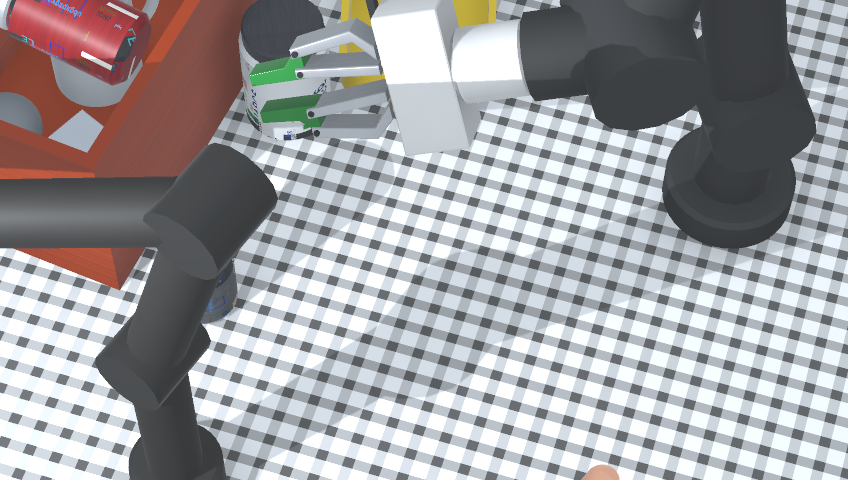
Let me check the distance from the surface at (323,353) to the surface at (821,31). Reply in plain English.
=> About 0.52 metres.
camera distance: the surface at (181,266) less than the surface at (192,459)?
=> yes
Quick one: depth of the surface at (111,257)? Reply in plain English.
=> It's 1.66 metres away.
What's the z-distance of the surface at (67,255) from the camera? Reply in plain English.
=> About 1.69 metres from the camera.
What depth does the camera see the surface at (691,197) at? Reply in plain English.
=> About 1.71 metres.
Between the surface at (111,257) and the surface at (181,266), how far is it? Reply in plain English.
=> Around 0.44 metres, point to point.
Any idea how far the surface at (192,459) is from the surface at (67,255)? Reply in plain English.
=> 0.23 metres
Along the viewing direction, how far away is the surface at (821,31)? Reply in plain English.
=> Close to 1.84 metres.
